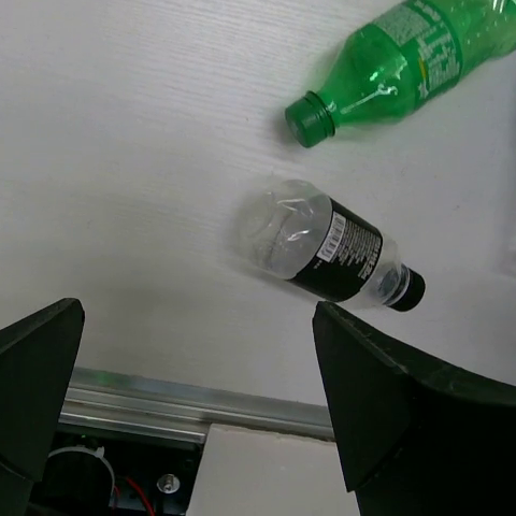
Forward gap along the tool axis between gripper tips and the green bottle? About 0.16 m
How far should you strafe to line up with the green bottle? 0.12 m right
